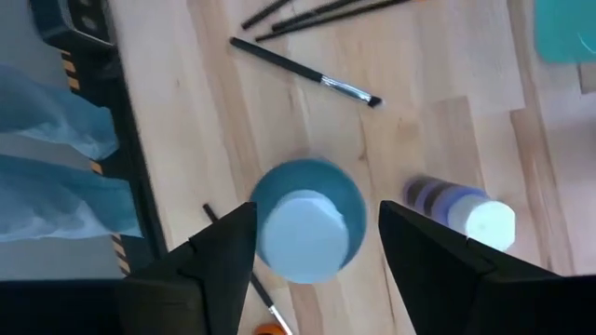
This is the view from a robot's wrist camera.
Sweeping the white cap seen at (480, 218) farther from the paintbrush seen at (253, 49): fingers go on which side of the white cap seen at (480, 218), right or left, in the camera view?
Left.
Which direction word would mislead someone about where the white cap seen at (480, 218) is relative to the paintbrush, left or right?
Left.
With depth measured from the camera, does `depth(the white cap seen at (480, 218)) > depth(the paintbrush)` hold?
No.
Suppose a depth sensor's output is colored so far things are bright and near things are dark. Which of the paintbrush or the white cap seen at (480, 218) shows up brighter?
The paintbrush.
